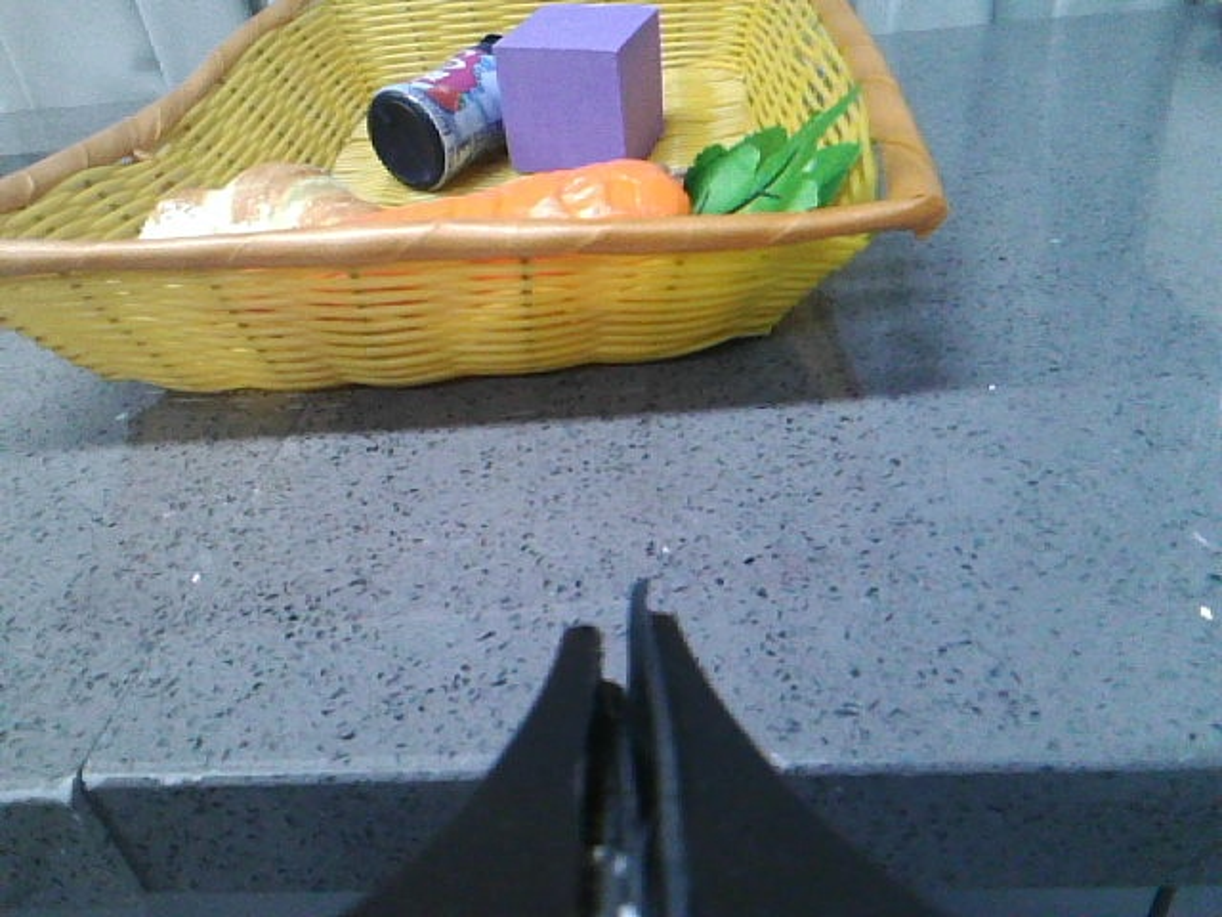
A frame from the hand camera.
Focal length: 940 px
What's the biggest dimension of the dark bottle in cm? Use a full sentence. At its longest, the dark bottle measures roughly 6.5 cm.
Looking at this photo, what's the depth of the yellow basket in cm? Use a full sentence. The yellow basket lies at roughly 26.1 cm from the camera.
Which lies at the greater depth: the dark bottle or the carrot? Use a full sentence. As for the dark bottle and the carrot, the farther away is the dark bottle.
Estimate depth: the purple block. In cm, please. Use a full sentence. By my estimate, the purple block is 41.4 cm from the camera.
